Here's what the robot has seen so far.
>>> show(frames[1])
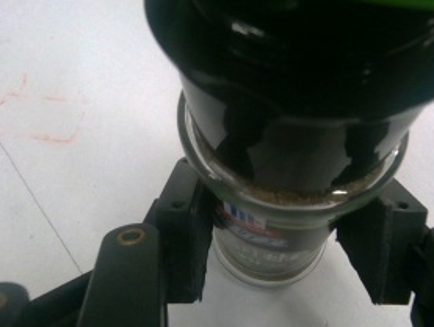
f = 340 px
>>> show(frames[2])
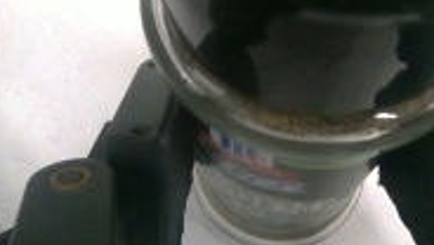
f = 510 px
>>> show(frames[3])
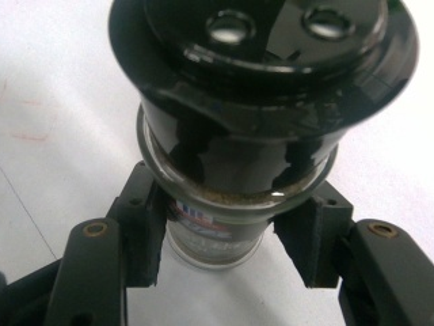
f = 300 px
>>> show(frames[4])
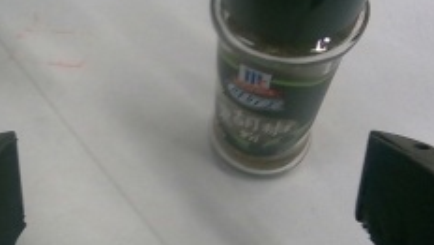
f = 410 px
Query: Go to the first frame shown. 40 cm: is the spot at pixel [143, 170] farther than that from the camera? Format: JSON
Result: {"answer": false}
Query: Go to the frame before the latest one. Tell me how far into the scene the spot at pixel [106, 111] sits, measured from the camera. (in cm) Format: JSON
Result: {"answer_cm": 15.5}
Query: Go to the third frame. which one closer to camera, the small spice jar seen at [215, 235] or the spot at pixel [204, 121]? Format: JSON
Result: {"answer": "spot at pixel [204, 121]"}
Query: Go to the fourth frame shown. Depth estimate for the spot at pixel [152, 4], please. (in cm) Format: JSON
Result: {"answer_cm": 22.6}
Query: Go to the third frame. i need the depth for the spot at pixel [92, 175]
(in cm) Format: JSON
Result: {"answer_cm": 13.7}
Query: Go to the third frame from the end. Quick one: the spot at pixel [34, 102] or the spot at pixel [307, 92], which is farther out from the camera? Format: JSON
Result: {"answer": "spot at pixel [34, 102]"}
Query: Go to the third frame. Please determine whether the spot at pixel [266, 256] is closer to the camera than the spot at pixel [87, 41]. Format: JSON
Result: {"answer": true}
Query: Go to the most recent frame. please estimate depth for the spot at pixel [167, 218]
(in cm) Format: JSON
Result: {"answer_cm": 16.2}
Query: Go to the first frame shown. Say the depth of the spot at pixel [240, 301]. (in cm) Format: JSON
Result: {"answer_cm": 11.9}
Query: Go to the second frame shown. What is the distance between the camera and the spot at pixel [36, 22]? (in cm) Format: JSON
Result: {"answer_cm": 15.2}
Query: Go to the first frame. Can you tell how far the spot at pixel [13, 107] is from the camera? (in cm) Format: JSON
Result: {"answer_cm": 16.9}
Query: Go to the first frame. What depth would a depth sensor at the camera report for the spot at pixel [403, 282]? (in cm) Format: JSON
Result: {"answer_cm": 6.8}
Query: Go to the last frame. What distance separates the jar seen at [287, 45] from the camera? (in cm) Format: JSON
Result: {"answer_cm": 10.7}
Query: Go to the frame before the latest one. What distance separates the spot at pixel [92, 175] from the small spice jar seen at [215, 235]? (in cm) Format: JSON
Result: {"answer_cm": 9.2}
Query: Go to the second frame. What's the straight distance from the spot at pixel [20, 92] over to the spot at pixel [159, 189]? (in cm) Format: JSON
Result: {"answer_cm": 9.1}
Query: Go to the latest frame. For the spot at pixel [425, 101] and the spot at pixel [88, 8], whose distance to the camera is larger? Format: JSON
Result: {"answer": "spot at pixel [88, 8]"}
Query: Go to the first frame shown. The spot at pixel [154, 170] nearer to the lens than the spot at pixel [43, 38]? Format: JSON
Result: {"answer": true}
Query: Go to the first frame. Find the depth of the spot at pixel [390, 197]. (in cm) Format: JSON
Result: {"answer_cm": 6.9}
